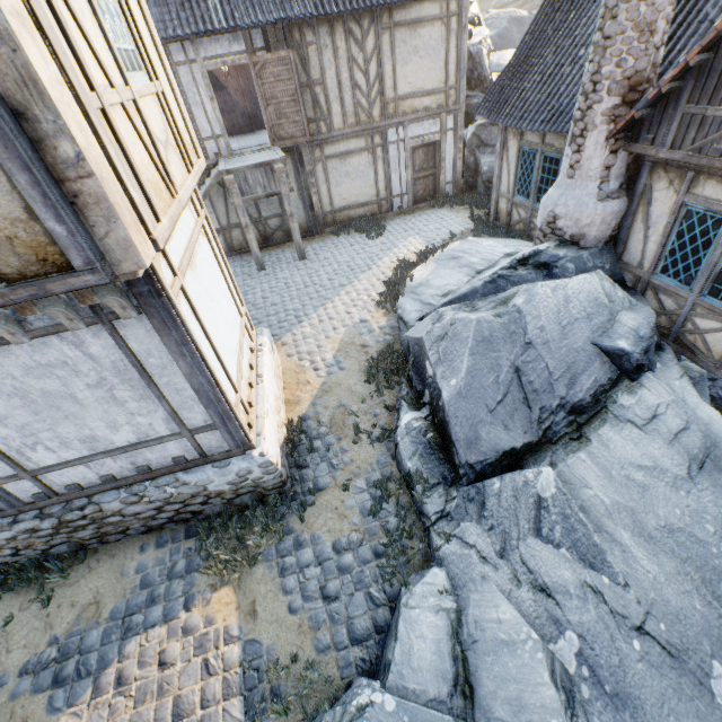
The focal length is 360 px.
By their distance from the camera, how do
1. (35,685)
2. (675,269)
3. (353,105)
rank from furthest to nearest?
(353,105)
(675,269)
(35,685)

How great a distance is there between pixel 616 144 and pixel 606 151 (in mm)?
160

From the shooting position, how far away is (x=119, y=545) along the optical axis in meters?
5.39

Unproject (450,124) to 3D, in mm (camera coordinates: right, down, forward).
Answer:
(3150, -8301, 12680)

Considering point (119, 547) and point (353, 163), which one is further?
point (353, 163)

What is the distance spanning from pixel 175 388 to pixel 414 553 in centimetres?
357

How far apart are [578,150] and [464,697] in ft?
27.5

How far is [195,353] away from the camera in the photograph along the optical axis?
3953 millimetres

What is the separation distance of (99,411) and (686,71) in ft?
29.4

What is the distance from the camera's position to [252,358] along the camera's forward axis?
651 centimetres

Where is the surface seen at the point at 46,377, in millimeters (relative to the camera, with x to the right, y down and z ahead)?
(-3262, 170, 3748)

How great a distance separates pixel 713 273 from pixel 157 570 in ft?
31.2

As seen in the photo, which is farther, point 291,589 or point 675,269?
point 675,269

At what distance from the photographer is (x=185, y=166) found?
4590 millimetres

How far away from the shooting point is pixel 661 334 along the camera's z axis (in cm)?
686

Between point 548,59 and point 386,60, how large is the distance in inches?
189

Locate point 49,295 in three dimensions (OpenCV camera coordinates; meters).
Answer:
(-2.29, -0.48, 2.64)

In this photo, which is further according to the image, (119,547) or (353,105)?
(353,105)

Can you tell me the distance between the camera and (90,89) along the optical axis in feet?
8.50

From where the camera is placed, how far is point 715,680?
333 cm

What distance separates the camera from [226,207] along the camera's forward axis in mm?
12062

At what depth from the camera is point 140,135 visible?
10.7 ft

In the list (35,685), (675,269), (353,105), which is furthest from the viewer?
(353,105)
